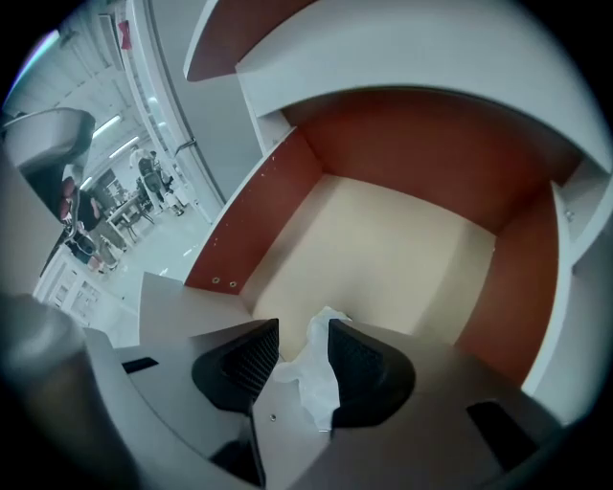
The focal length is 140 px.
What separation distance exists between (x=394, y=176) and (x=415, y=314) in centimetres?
16.7

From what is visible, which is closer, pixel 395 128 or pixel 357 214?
pixel 395 128

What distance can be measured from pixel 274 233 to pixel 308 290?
10.3 centimetres

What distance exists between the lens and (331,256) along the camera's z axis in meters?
0.179

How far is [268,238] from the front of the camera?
21.8 centimetres

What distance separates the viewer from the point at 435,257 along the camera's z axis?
4.95 inches

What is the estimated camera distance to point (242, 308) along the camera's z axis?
19.9 cm

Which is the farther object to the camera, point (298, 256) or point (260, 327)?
point (298, 256)

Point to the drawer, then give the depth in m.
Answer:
(288, 192), 0.208 m

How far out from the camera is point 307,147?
7.59 inches

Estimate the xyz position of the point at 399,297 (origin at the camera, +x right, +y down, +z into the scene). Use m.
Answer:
(0.100, 0.051, 0.131)

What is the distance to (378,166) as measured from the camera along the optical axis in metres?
0.163

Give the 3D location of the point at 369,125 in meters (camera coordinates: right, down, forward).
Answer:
(0.068, -0.128, 0.118)

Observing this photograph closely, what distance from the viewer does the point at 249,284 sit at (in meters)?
0.217

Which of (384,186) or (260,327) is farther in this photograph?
(384,186)

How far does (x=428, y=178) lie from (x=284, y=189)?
0.187 metres

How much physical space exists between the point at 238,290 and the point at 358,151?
265mm

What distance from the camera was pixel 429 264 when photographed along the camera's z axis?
0.127 metres
